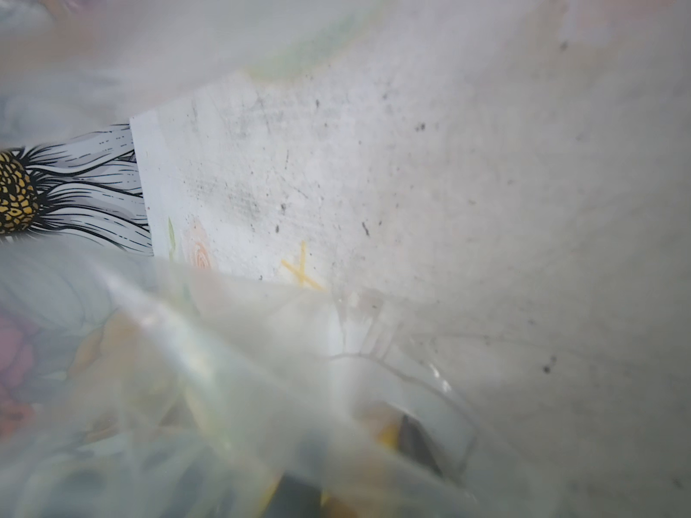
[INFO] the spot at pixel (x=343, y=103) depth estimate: 9.4 centimetres.
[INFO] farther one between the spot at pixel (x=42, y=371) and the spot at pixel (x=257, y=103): The spot at pixel (x=42, y=371).
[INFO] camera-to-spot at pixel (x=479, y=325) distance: 7.3 centimetres.
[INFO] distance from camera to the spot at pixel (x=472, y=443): 8.2 centimetres.
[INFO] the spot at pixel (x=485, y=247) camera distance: 6.9 centimetres.
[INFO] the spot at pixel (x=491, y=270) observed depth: 6.9 centimetres.
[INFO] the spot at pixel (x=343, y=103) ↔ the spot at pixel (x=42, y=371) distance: 48.9 centimetres.
